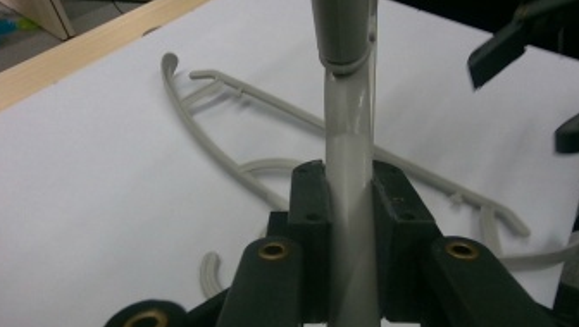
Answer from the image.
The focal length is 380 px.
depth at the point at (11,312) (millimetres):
260
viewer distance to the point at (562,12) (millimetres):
204
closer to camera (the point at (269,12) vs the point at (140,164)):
point at (140,164)
